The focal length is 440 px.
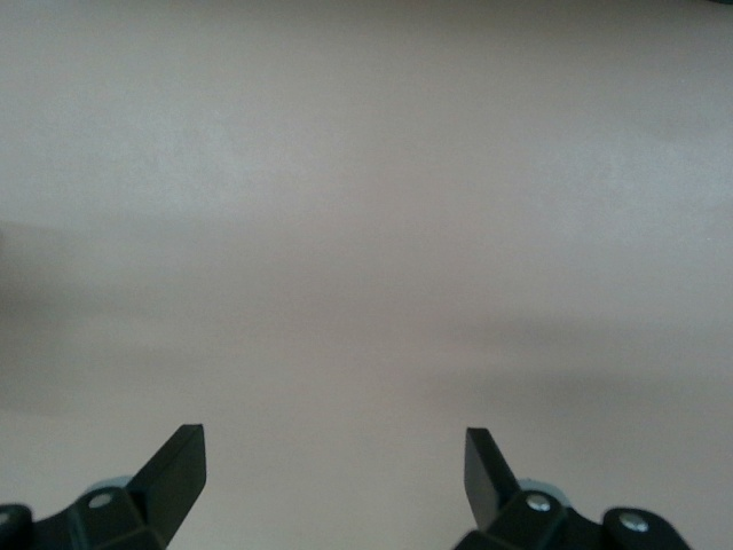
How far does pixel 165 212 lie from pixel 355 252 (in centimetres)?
24.6

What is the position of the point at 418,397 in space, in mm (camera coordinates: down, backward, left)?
(158, -581, -64)

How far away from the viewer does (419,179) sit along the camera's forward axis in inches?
21.60

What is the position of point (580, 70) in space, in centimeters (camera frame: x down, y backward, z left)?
(-24.9, -53.0, -25.4)

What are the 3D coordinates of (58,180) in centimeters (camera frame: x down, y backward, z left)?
(-12.2, -55.6, 39.4)

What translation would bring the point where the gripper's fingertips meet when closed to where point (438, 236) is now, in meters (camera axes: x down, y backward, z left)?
(-0.110, -0.393, -0.097)

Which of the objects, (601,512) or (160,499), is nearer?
(160,499)

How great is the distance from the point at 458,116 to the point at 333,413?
410 mm

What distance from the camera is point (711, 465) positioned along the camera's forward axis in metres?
0.585

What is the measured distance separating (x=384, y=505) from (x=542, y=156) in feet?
1.647

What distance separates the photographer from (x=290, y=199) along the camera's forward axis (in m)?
0.554

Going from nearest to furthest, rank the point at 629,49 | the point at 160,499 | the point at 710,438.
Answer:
1. the point at 160,499
2. the point at 629,49
3. the point at 710,438

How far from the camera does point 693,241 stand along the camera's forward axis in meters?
0.551

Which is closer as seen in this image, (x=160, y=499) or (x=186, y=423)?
(x=160, y=499)

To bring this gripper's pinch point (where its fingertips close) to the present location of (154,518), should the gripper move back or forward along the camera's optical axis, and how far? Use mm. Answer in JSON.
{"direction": "back", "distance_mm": 49}

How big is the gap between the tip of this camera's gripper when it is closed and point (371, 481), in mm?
484

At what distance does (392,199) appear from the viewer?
552mm

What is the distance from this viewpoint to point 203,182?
554 mm

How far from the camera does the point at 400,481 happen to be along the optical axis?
0.596 meters

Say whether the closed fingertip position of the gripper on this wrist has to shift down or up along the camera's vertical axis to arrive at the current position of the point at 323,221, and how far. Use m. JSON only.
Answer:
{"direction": "up", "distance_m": 0.129}

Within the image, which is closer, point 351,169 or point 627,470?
point 351,169

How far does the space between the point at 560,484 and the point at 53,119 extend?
80.8 centimetres

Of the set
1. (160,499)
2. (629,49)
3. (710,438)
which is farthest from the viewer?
(710,438)

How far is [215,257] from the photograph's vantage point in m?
0.565

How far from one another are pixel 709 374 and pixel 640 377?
0.290 ft

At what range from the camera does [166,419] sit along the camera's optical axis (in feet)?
1.941

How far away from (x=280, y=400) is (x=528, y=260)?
36.9 centimetres
